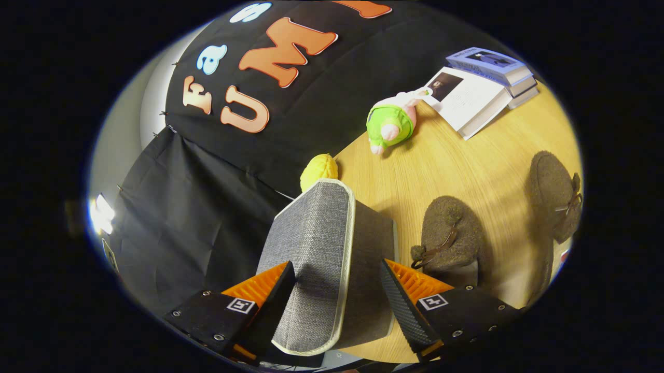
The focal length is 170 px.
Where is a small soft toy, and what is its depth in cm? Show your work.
Location: (321, 167)
Opposite edges: (300, 177), (336, 163)
Size in the image = sqrt((336 - 300)**2 + (177 - 163)**2) = 39 px
Physical size ~ 14.1 cm
Depth = focal length * physical size / size in the image = 170 * 14.1 / 39 = 61.5 cm
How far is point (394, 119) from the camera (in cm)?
31.2
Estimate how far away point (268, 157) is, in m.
0.971
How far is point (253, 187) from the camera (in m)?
1.066
